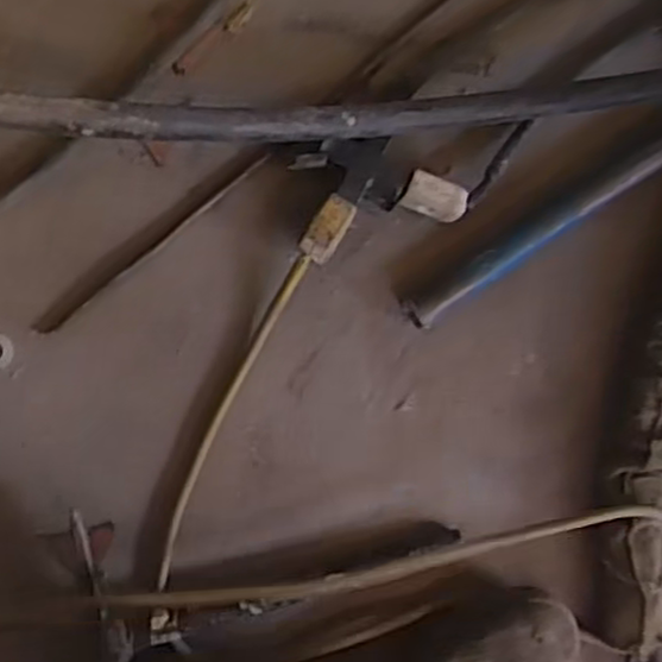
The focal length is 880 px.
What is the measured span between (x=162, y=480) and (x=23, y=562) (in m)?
0.098

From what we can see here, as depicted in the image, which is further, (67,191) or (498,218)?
(498,218)

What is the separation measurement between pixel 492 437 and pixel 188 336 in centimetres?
21.7

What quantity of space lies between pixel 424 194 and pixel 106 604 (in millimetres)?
323

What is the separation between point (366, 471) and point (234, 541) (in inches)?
3.86

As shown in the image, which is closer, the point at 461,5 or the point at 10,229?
the point at 10,229

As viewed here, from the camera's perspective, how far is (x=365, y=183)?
0.558 meters

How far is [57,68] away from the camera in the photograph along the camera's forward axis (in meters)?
0.547

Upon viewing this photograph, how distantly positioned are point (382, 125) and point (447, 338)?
150 millimetres

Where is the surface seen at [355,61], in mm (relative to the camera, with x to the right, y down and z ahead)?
(16, -178, 579)

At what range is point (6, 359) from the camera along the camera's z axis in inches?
21.30

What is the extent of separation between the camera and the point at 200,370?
562 mm

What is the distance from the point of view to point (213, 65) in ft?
1.840

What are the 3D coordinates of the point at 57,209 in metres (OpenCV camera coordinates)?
(-0.171, -0.076, 0.542)

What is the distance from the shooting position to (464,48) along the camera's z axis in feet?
1.952

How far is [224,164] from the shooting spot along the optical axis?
563mm

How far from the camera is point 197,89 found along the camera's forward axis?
0.559 metres

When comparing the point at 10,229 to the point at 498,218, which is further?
the point at 498,218

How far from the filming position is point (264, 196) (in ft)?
1.848

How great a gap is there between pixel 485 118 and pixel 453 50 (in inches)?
2.41

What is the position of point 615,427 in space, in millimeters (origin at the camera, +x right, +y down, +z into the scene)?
(195, 66, 619)
